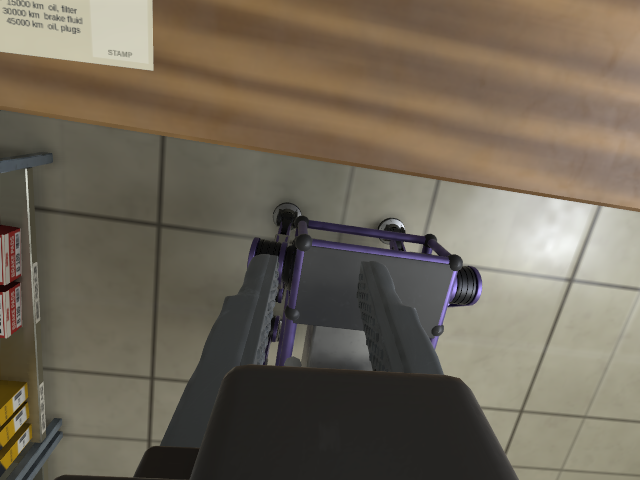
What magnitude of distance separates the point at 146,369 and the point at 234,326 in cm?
150.6

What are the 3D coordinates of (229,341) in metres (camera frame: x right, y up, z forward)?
(-0.024, -0.027, 0.104)

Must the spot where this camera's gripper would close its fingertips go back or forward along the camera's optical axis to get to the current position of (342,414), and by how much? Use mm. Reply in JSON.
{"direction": "back", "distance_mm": 126}

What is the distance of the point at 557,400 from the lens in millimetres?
1596

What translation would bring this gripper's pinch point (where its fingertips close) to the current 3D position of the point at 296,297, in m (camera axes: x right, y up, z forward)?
(-0.045, -0.097, 0.595)

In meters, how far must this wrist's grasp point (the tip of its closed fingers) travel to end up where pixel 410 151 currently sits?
0.257

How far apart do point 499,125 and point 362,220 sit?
36.21 inches

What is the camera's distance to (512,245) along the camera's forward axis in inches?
53.90

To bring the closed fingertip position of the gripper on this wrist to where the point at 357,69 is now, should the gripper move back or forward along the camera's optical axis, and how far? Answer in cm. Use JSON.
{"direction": "forward", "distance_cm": 19.1}

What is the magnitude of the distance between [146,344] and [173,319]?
0.465 ft

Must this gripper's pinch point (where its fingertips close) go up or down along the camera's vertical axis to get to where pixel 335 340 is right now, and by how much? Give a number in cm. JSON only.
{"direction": "down", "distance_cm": 20.0}

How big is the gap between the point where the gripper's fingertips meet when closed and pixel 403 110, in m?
0.261

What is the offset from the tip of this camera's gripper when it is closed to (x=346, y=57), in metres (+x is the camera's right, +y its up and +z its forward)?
(0.025, 0.182, 0.187)

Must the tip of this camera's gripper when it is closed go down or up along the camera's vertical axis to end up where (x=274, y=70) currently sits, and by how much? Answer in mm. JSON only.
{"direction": "up", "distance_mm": 170}

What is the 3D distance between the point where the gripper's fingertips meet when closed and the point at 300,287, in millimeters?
595

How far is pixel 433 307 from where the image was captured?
2.595 ft

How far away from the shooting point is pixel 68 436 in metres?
1.479

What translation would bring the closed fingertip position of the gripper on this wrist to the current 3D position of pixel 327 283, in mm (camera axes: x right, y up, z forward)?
(15, -69, 590)

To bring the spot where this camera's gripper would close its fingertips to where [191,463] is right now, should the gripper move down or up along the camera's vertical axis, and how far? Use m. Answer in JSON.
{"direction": "down", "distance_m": 0.023}

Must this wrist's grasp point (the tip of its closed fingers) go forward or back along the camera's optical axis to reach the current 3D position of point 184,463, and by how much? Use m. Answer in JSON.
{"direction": "back", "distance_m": 0.101}
